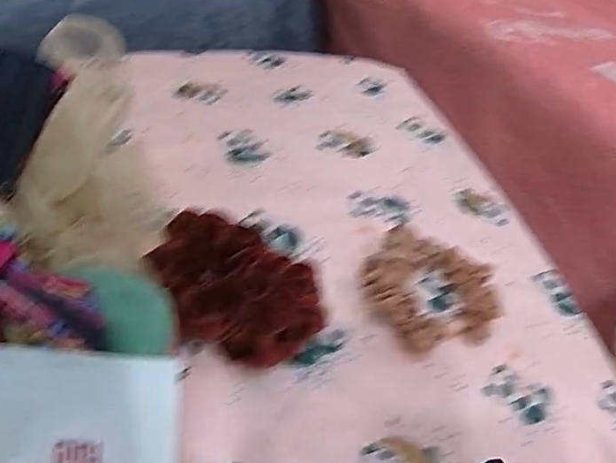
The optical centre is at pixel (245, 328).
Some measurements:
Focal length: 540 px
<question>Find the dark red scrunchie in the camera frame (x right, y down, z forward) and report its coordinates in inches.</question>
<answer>-0.2, -0.2, 9.0</answer>
